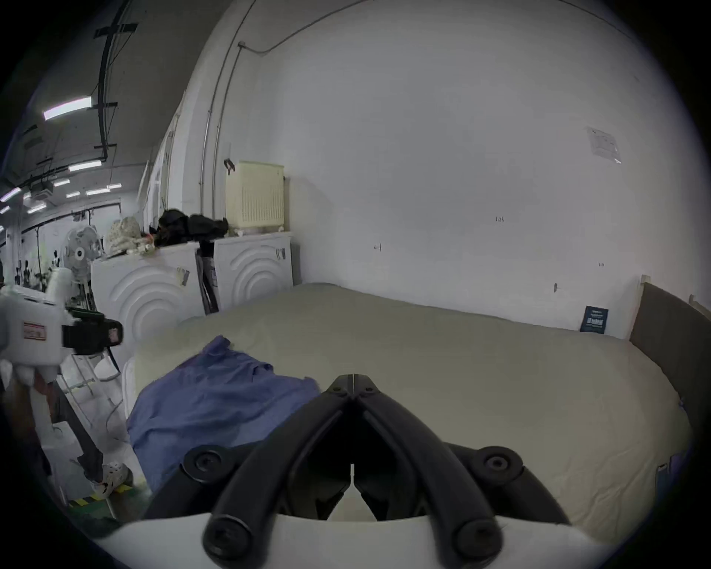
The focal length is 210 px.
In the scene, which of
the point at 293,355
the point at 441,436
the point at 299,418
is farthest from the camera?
the point at 293,355

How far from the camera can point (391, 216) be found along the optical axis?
3.554ft

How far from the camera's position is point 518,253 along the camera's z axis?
77.3 centimetres

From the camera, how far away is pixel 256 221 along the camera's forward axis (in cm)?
122.8

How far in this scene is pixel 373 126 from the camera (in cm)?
99.5

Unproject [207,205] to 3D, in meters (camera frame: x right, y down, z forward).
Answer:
(-1.300, -0.700, 1.462)

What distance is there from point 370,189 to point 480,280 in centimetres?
76.5

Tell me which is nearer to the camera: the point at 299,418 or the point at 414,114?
the point at 299,418

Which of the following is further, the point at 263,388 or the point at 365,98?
the point at 365,98

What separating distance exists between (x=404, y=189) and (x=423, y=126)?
14.72 inches

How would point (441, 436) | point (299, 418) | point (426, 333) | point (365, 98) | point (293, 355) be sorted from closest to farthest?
point (299, 418) → point (441, 436) → point (293, 355) → point (426, 333) → point (365, 98)

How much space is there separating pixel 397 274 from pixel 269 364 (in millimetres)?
823

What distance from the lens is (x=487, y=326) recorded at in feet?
2.497

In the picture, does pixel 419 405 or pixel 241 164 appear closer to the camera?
pixel 419 405

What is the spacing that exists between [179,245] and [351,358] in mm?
893

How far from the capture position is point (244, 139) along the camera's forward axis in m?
1.614

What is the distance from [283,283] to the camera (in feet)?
4.405

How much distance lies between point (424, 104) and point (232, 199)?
127.9 centimetres

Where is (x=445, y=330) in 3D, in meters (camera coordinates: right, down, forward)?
(0.344, 0.173, 0.746)

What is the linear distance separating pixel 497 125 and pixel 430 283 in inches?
35.46

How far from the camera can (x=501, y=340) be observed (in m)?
0.641

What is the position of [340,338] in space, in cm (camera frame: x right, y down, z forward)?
(-5.1, 17.9, 68.4)

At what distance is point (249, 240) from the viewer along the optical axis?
107.4 cm
